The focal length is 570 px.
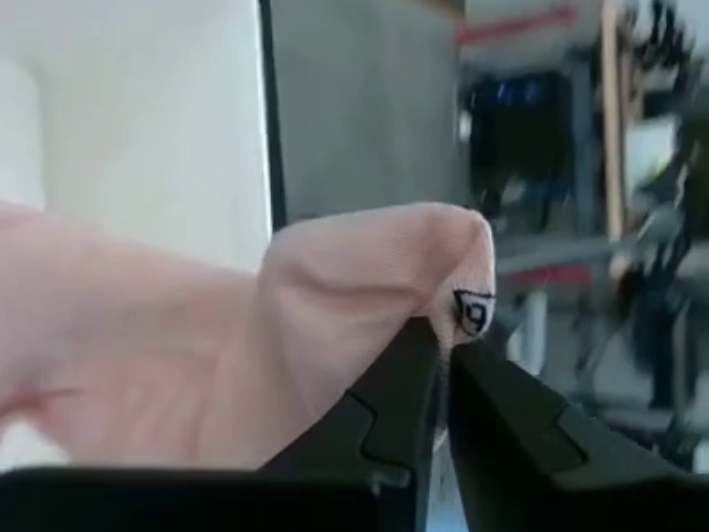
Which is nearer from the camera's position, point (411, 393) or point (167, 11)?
point (411, 393)

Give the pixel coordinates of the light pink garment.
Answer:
[382,283]

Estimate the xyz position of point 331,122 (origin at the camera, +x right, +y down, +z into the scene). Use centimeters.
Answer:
(-7.8, -50.7, 202.9)

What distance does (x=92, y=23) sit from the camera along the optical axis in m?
0.361

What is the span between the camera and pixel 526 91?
2670 mm

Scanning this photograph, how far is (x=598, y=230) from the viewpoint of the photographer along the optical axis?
2.611 metres

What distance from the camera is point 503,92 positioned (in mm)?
2729

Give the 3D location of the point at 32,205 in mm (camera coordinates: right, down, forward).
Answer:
(-234, -44, 427)

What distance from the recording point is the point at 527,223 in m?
2.856

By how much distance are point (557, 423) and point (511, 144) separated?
2.835 meters

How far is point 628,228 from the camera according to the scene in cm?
244.9

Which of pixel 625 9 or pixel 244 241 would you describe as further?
pixel 625 9

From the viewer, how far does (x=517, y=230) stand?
9.496 ft

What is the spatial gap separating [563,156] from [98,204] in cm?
252.1

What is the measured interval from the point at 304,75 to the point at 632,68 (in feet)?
5.234

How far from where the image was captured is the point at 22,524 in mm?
37

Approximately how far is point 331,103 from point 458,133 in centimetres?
96.0

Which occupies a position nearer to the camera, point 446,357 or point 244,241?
point 446,357
